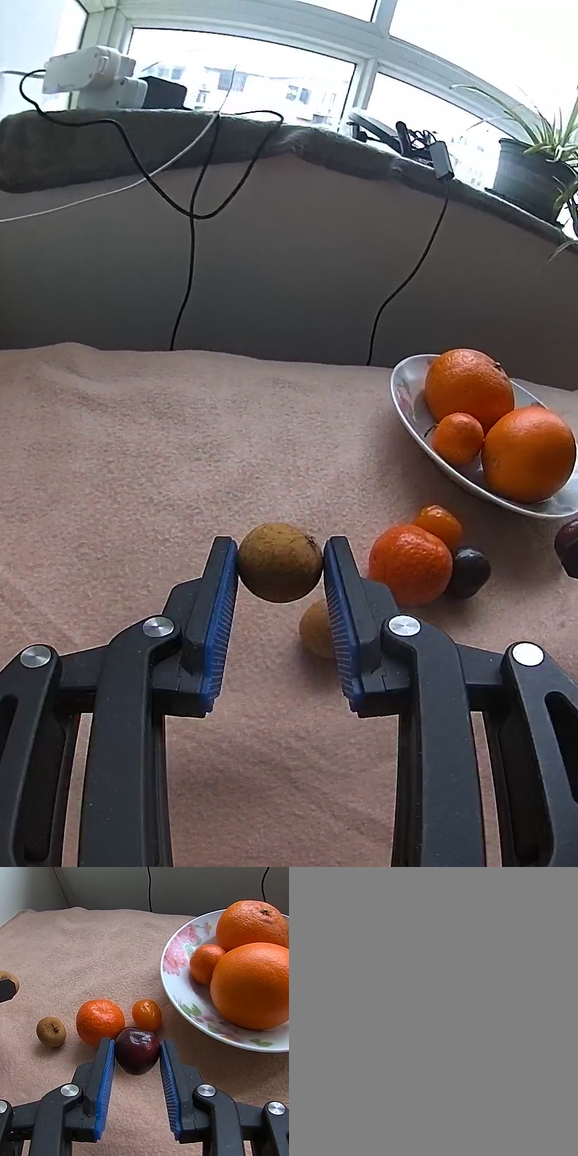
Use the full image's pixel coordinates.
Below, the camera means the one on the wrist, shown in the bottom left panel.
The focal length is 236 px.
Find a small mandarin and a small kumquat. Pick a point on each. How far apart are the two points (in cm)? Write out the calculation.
Small mandarin: at (206, 963), depth ≈ 18.8 cm
Small kumquat: at (146, 1014), depth ≈ 18.8 cm
Gap in the image plane ≈ 6.5 cm
Depth gap = 18.8 − 18.8 = 0.0 cm
Total distance = √(gap in the image plane² + depth gap²) = √(6.5² + 0.0²) = 6.5 cm
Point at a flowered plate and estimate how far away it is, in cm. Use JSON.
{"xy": [167, 974], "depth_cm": 19.7}
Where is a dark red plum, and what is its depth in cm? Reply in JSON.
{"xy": [137, 1055], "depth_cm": 11.1}
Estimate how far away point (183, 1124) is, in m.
0.065
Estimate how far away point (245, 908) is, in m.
0.186
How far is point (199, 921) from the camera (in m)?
0.242
